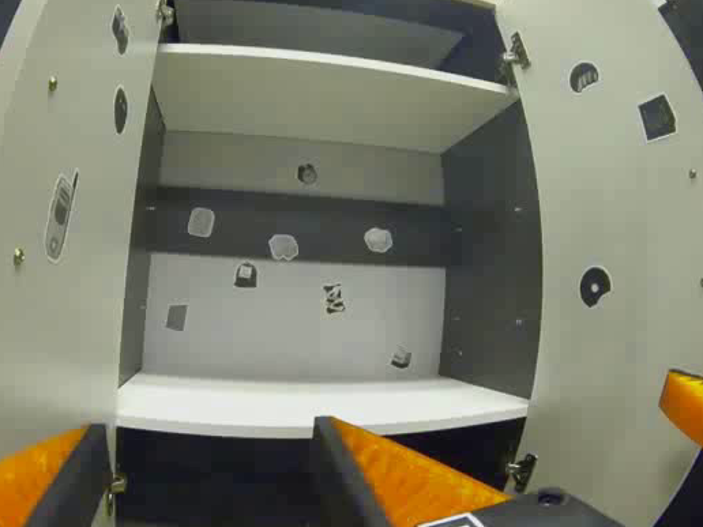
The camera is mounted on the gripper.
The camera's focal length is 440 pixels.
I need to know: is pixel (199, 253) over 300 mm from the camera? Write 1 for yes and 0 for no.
1
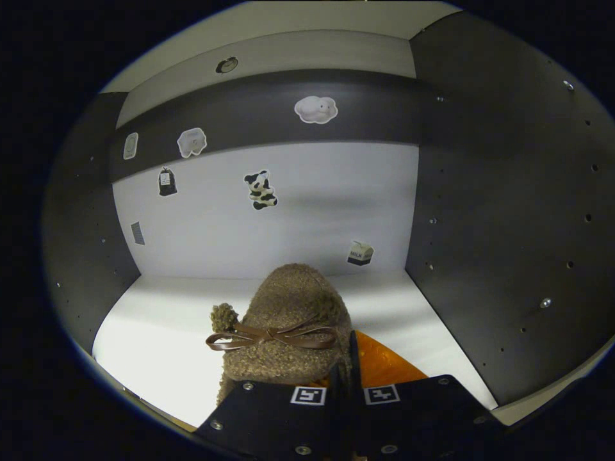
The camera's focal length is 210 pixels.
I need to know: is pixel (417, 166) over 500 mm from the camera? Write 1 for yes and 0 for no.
0
